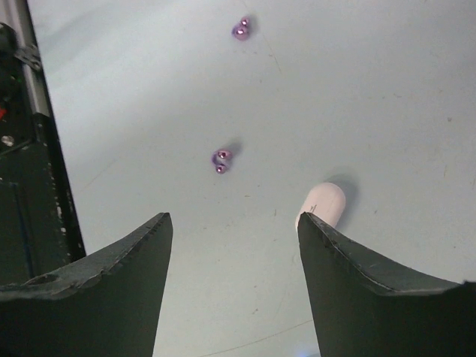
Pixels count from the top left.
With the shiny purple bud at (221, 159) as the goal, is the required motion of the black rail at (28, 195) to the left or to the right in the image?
right
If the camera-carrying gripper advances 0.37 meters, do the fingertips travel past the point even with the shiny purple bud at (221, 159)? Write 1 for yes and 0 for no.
1
